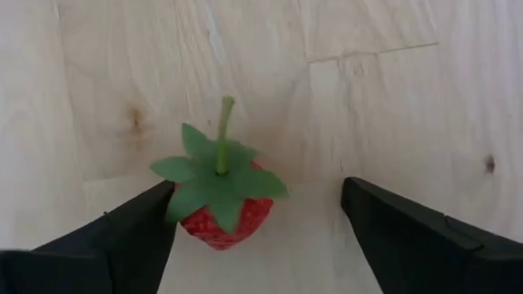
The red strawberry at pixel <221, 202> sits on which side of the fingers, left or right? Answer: left
